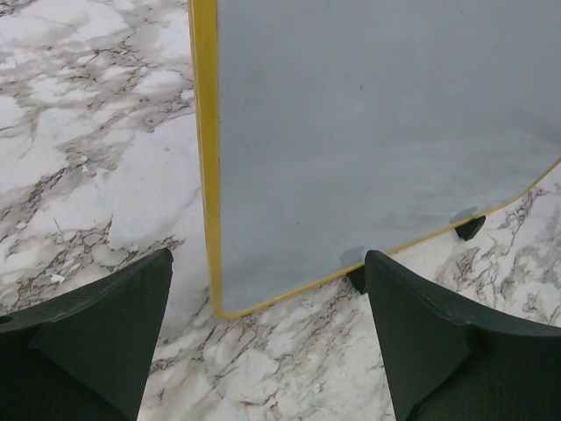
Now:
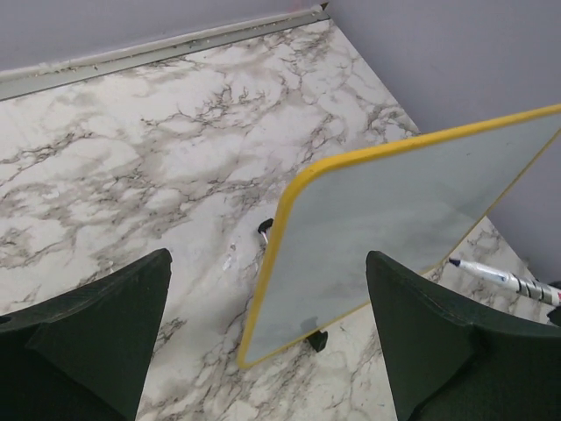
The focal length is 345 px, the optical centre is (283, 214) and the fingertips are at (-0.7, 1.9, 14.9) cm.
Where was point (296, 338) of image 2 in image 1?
[333, 273]
